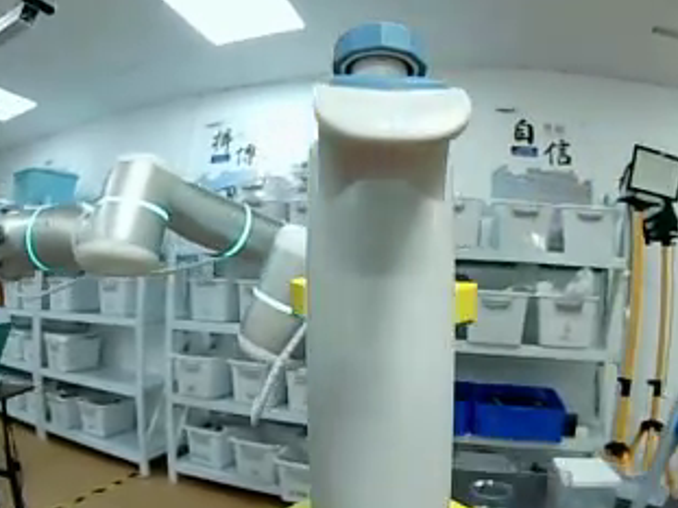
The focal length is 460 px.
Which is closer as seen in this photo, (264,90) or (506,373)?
(506,373)

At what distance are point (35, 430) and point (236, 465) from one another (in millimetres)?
2003

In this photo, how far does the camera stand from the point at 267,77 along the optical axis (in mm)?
3061

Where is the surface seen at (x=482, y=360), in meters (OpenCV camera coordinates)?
(0.807, 0.588, 2.445)

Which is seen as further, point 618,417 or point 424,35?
point 424,35

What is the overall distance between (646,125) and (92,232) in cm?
290.0

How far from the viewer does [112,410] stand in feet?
9.01

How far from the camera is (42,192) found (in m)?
2.98

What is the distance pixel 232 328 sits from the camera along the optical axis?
92.38 inches

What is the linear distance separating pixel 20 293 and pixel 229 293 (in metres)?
2.08

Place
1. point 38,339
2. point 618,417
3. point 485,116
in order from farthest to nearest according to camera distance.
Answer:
point 38,339 > point 485,116 > point 618,417

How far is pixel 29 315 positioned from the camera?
299.6 centimetres

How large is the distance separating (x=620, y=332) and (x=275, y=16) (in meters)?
2.51

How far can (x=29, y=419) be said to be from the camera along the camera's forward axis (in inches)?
118.33

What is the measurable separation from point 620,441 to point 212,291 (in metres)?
2.18

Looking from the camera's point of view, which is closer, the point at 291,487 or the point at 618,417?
the point at 618,417

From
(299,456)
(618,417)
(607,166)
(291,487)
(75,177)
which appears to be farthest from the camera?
(75,177)

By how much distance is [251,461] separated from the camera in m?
2.21

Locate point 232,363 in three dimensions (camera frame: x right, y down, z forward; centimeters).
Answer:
(-56.9, 55.7, 233.1)

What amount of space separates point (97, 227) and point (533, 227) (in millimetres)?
1823

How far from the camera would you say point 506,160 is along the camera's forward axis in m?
2.54

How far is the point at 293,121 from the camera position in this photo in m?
3.00

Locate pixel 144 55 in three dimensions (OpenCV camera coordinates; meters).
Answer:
(-1.286, -1.354, 2.667)
